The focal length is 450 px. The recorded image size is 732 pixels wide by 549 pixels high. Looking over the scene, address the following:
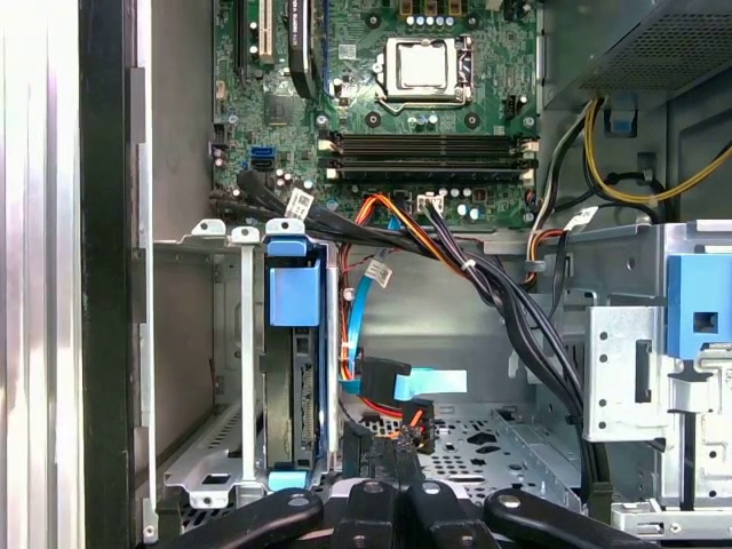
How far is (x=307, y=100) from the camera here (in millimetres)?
340

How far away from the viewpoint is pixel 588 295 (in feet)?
0.87

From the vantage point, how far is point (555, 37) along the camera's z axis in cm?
33.2

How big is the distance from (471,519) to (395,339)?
0.880 feet

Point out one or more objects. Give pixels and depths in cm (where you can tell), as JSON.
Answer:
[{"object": "disk", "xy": [295, 344], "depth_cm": 20.8}, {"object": "metal drive cage", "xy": [207, 459], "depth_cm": 23.4}, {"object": "flat light-blue cable", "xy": [440, 379]}, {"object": "green motherboard", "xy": [378, 114], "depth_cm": 34.0}]

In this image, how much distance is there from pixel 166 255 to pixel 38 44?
241 millimetres

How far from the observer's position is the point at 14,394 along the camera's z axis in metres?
0.36

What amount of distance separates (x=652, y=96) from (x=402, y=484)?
0.34m

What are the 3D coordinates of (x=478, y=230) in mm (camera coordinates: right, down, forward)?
(87, -38, 349)

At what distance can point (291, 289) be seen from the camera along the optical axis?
20.2 centimetres

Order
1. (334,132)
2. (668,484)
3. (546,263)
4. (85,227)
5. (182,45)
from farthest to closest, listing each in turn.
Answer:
(334,132) > (546,263) > (182,45) > (668,484) > (85,227)

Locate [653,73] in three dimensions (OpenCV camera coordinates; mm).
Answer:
(186, -134, 290)

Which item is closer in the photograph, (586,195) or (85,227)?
(85,227)

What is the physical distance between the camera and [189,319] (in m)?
0.30

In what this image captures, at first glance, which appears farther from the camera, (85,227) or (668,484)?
(668,484)

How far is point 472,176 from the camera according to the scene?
0.33m

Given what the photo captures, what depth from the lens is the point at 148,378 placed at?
190mm

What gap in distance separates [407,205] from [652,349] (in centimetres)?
18.6
